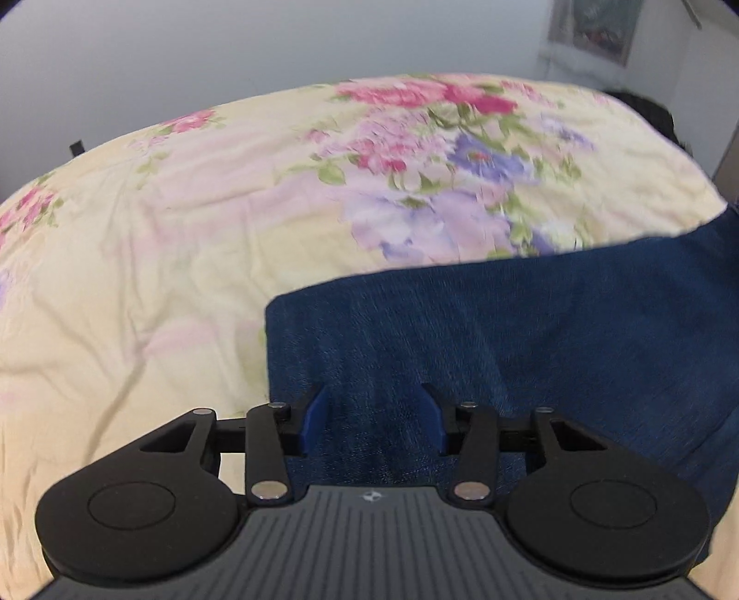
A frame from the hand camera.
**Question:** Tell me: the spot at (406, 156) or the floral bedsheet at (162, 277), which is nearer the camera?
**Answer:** The nearer one is the floral bedsheet at (162, 277).

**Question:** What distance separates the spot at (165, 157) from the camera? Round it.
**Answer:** Looks like 37 centimeters.

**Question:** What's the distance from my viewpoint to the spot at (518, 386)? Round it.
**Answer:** Close to 20 centimeters.

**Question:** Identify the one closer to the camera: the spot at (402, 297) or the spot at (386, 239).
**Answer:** The spot at (402, 297) is nearer.

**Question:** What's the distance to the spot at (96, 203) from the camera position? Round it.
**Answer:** The spot at (96, 203) sits about 32 centimeters away.

